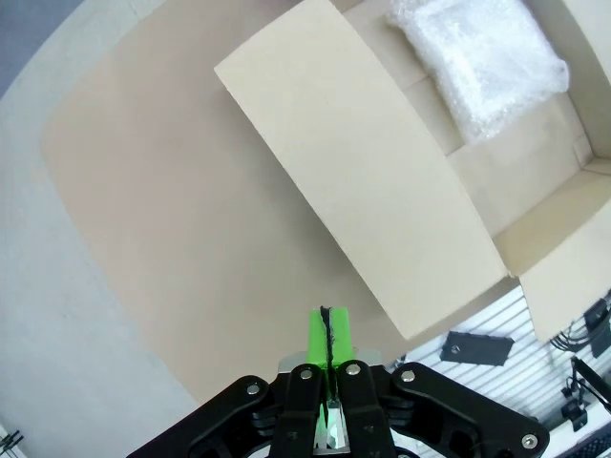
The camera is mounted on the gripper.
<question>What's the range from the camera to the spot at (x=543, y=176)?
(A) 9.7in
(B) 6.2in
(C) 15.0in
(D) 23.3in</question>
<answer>(C) 15.0in</answer>
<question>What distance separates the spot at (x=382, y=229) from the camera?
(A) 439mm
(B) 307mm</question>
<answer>(B) 307mm</answer>
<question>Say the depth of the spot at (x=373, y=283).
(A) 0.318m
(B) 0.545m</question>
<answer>(A) 0.318m</answer>
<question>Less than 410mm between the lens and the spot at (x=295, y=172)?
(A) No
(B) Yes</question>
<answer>(B) Yes</answer>
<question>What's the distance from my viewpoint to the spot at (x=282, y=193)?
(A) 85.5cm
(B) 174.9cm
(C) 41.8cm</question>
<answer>(C) 41.8cm</answer>
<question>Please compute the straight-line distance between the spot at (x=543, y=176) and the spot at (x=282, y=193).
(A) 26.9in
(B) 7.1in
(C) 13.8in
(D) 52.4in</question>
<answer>(C) 13.8in</answer>
